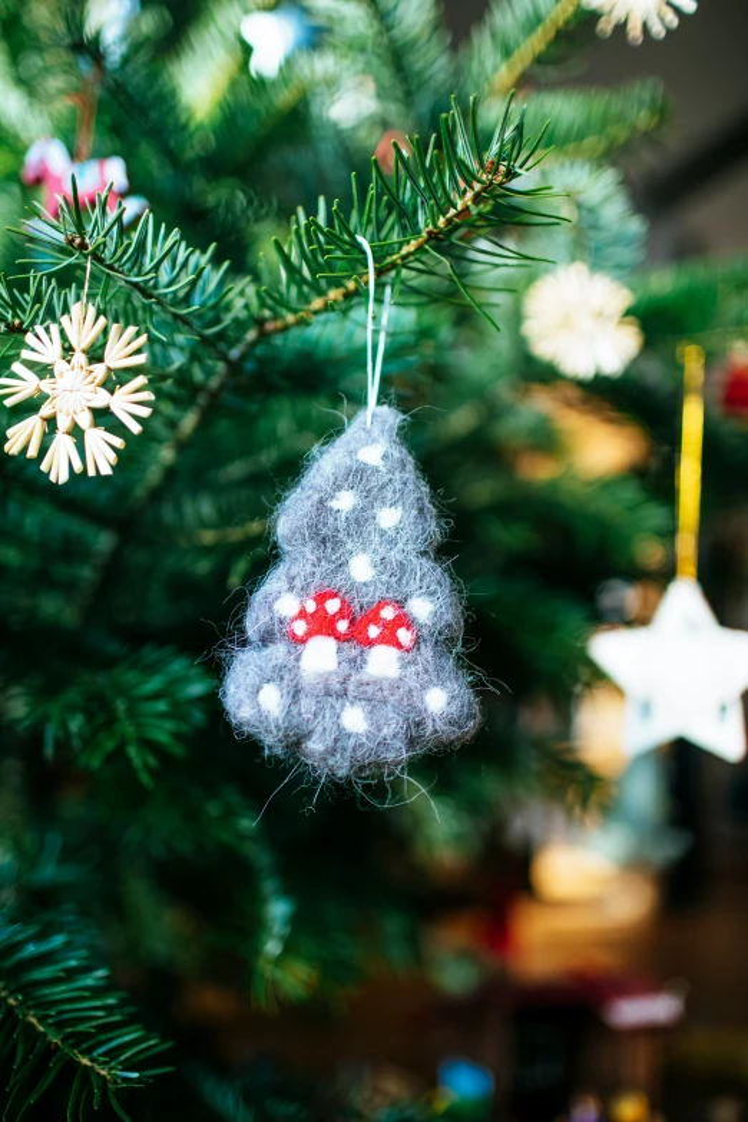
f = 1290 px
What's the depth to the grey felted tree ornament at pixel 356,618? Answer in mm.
310 mm
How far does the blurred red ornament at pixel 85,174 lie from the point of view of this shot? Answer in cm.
38.9 cm
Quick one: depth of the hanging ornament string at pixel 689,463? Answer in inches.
19.0 in
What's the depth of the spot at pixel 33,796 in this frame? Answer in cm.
48.4 cm
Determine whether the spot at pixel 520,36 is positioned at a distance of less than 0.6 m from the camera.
yes
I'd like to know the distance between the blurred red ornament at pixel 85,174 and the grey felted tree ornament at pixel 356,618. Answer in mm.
173 mm
